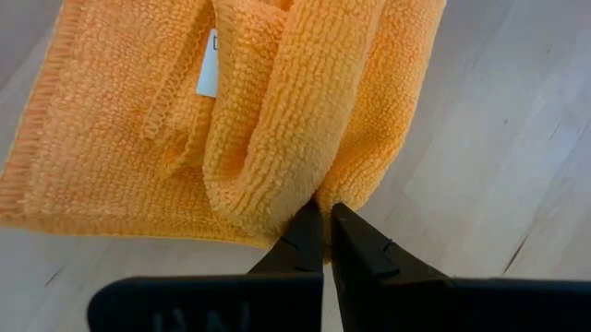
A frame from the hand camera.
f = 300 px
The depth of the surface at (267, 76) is 9cm.
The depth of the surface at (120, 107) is 10cm.
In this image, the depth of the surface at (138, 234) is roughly 10cm.
